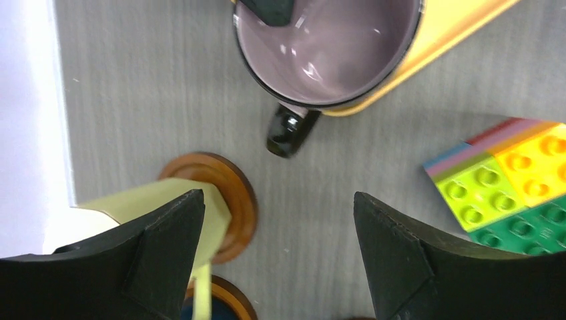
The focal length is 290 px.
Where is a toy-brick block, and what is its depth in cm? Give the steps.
Pixel: (529, 156)
Edges: (527, 137), (553, 197)
Apparent span = sqrt((553 - 527)**2 + (197 - 137)**2) = 65 px
Actual span ~ 3.3 cm
Depth = focal length * actual span / apparent span = 290 * 3.3 / 65 = 14.7 cm
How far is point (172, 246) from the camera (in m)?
0.107
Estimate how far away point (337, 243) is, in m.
0.247
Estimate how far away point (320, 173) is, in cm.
24.0
